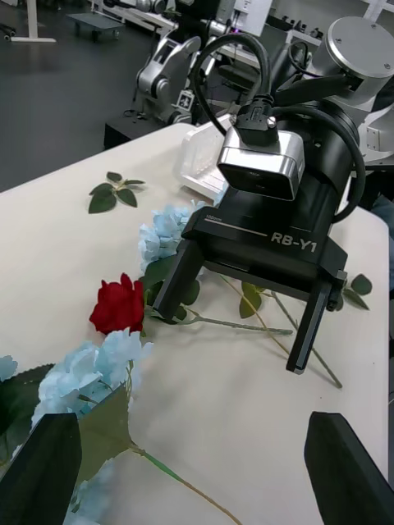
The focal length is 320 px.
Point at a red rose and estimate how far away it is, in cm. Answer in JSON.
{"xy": [122, 305], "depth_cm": 40.3}
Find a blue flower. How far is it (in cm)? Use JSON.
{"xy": [11, 369], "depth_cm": 35.1}
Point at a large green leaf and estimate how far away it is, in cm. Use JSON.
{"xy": [107, 431], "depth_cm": 26.9}
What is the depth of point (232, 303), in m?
0.537
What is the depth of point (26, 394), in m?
0.342
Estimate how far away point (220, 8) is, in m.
1.826
